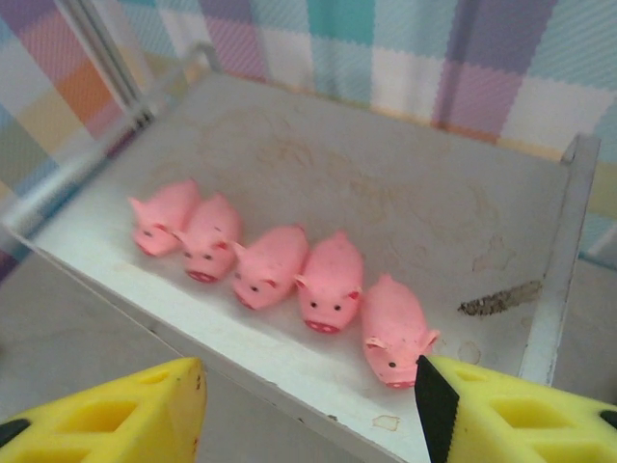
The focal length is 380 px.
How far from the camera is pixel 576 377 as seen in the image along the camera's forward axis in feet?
1.536

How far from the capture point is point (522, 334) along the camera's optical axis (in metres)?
0.182

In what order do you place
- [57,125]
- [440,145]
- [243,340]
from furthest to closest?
[57,125] > [440,145] > [243,340]

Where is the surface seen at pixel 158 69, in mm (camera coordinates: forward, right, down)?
(694, -268, -300)

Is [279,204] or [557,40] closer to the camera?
[279,204]

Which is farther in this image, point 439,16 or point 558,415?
point 439,16

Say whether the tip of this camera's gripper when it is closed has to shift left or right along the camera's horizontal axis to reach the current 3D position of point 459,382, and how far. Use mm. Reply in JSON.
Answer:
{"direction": "right", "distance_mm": 29}

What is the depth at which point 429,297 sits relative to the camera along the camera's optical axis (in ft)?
0.646

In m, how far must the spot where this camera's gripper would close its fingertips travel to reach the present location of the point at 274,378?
0.098

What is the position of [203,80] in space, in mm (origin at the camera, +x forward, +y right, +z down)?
(321, -85, -130)

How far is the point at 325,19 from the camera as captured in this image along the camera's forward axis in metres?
0.463

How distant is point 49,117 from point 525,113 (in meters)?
0.749

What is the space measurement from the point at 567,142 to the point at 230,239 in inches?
17.14

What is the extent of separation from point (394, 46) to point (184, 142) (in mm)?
302

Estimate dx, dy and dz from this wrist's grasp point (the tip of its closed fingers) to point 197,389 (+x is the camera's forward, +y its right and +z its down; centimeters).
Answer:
(-0.6, -2.6, 0.1)

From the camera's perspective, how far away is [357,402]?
17.3cm

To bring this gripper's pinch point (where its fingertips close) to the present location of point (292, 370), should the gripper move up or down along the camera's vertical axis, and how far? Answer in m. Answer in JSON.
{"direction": "down", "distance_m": 0.032}

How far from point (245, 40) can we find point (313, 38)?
0.379ft

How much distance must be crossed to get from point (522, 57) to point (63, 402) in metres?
0.474

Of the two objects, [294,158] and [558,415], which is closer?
[558,415]

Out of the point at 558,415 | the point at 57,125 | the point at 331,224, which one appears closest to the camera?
the point at 558,415

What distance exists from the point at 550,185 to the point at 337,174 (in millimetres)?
129

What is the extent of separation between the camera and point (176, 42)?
61.7 cm

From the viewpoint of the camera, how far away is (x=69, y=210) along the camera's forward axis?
253 millimetres

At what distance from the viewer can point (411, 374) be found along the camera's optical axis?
6.34 inches

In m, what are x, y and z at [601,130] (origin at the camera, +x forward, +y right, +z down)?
(0.413, 0.327, -0.112)

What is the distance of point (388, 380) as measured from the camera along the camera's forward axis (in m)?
0.165
